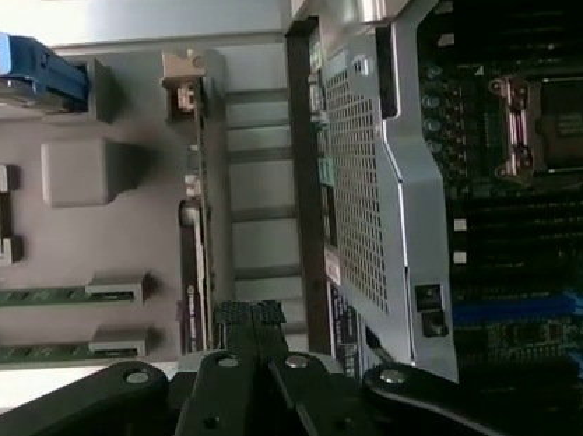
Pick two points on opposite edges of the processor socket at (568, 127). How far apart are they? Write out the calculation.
Actual size ~ 7.1 cm
Opposite edges: (564, 71), (573, 180)
Size in pixels = sqrt((573 - 564)**2 + (180 - 71)**2) = 109 px
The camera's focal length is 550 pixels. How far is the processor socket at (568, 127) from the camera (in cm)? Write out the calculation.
Distance from the camera = focal length * actual size / size in pixels = 550 * 7.1 / 109 = 35.8 cm
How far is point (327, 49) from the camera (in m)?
0.308
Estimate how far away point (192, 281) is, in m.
0.291
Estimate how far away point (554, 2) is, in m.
0.355
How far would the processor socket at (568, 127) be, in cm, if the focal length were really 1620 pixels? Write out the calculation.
Distance from the camera = focal length * actual size / size in pixels = 1620 * 7.1 / 109 = 105.5 cm
